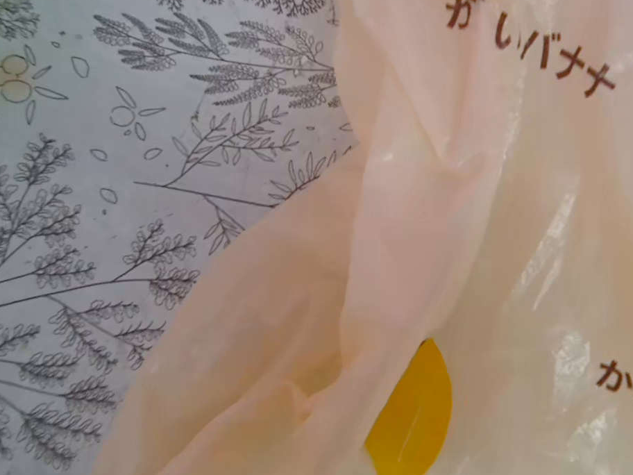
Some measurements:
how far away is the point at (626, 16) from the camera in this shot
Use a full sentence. The photo places the point at (626, 16) at a depth of 4.6 inches.
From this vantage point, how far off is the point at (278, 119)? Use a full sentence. Relative to the camera, the point at (278, 119) sits at a depth of 7.8 inches.
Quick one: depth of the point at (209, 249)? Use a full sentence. The point at (209, 249) lies at roughly 7.4 inches from the camera.
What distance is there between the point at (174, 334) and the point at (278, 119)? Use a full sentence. The distance of the point at (174, 334) from the point at (278, 119) is about 3.4 inches.
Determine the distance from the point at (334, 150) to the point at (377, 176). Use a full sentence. The vector from the point at (334, 150) to the point at (377, 176) has a length of 3.0 inches.
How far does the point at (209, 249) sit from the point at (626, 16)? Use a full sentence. The estimated distance from the point at (209, 249) to the point at (626, 16) is 6.2 inches.
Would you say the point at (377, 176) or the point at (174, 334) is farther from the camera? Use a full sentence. Out of the point at (377, 176) and the point at (174, 334), the one further from the camera is the point at (174, 334).
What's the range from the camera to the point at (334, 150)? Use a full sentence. The depth of the point at (334, 150) is 7.6 inches.
